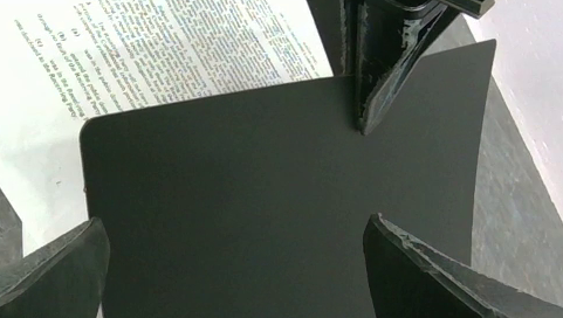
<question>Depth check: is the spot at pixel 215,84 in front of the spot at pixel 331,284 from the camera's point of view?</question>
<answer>nope</answer>
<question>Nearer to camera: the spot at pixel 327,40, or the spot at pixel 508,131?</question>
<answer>the spot at pixel 327,40</answer>
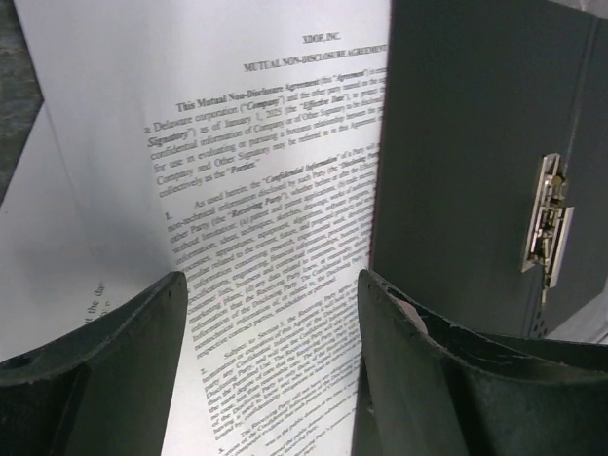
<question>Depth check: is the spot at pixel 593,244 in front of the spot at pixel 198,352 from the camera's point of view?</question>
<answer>nope</answer>
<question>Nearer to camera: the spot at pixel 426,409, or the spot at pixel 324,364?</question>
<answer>the spot at pixel 426,409</answer>
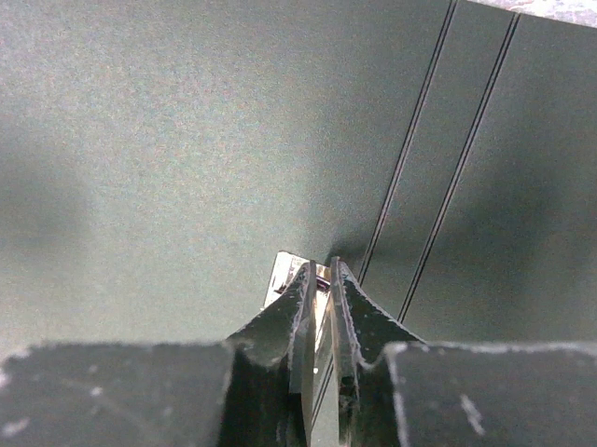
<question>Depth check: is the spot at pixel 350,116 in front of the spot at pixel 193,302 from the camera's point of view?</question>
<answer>yep</answer>
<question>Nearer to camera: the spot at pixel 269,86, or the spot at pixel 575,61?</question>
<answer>the spot at pixel 575,61</answer>
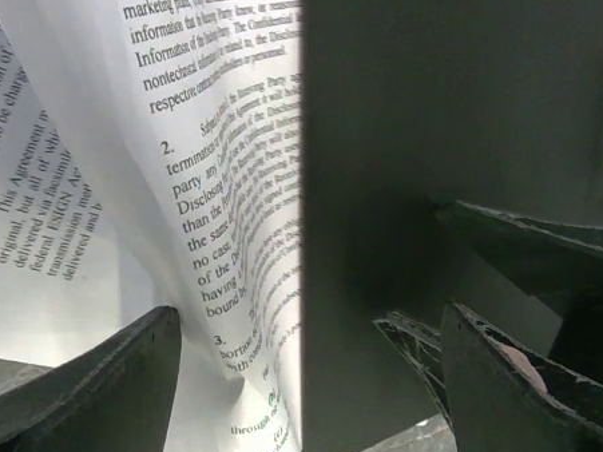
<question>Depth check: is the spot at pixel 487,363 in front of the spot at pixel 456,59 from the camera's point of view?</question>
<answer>yep</answer>
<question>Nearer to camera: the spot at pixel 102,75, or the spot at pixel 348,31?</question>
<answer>the spot at pixel 102,75</answer>
